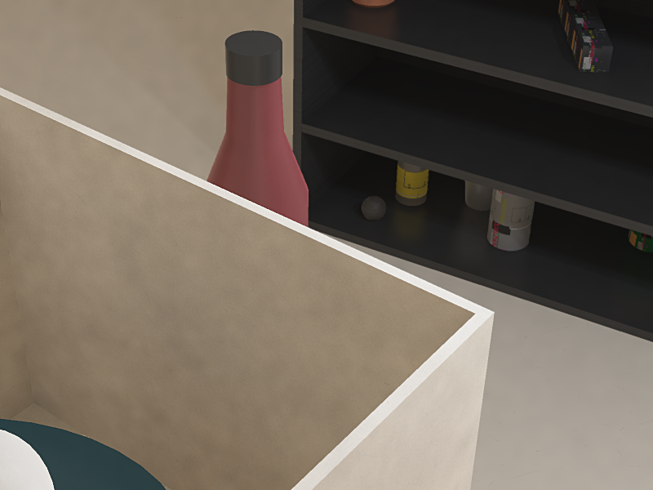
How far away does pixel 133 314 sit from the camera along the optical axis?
608mm

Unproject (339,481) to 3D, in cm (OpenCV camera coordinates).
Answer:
(0.5, 8.0, 39.9)

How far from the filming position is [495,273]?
1.827 meters

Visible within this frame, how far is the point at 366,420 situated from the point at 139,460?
298 mm

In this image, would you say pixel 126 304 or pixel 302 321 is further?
pixel 126 304

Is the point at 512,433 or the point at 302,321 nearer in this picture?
the point at 302,321

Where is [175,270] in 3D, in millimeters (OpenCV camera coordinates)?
(-72, 12, 567)

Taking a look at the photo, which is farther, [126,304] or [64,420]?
[64,420]

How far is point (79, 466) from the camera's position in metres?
0.574

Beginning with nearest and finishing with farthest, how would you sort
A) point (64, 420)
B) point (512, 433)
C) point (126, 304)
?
point (126, 304) → point (64, 420) → point (512, 433)

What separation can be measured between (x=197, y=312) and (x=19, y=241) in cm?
13.2

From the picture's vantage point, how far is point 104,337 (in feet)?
2.088

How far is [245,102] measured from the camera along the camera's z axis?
2.043 feet

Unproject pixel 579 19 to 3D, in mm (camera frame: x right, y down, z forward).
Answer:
(352, -315, 1654)

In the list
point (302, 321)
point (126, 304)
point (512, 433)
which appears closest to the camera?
point (302, 321)

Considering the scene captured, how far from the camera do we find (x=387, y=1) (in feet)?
5.763

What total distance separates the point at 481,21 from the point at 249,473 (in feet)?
4.052

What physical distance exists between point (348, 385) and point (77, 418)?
234 mm

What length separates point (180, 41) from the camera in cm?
248.3

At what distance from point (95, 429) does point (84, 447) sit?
0.109 metres

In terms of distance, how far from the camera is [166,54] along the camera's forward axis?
243.3 centimetres

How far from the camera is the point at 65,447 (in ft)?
1.910

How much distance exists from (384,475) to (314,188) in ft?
5.032
